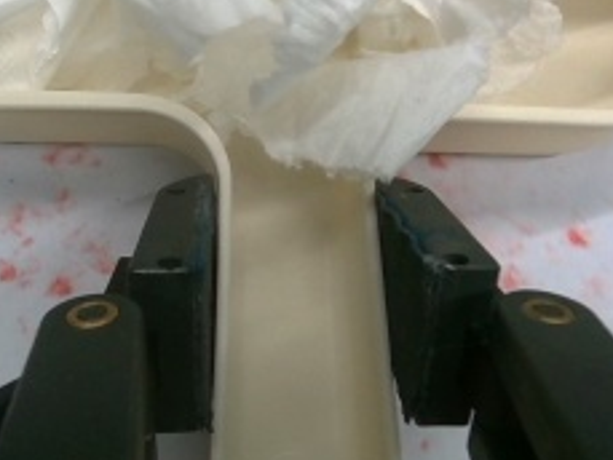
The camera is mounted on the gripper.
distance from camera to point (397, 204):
8.4cm
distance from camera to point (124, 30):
9.1cm
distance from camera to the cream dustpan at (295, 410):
9.2cm
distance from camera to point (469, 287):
6.8cm
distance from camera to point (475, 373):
7.0cm
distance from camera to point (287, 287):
9.7cm
